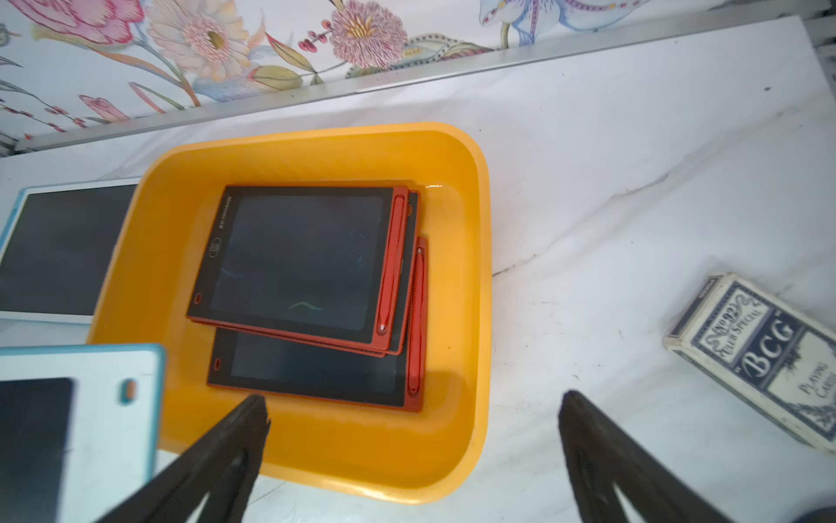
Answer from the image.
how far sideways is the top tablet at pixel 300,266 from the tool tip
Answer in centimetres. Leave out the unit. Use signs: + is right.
-10.8
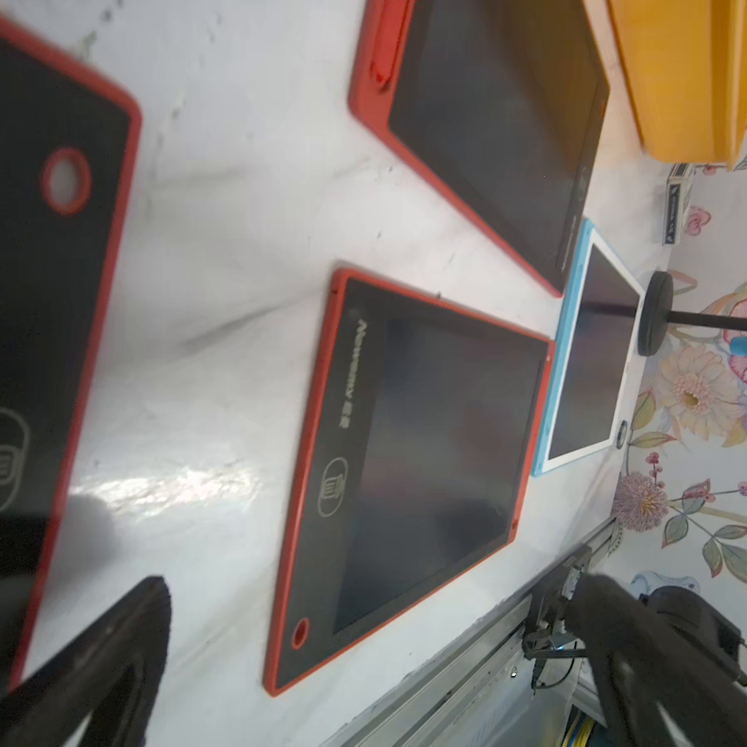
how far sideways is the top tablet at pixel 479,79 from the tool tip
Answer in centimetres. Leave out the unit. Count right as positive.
4.1
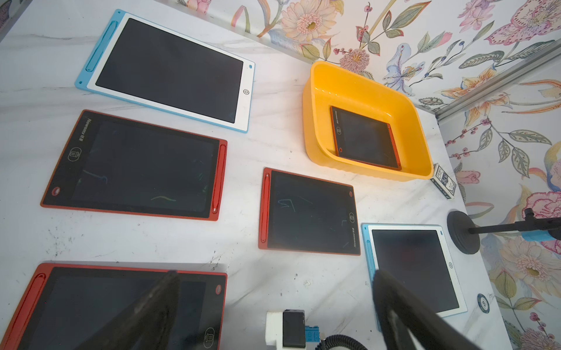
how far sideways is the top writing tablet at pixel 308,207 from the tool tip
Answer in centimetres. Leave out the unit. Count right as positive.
6.2
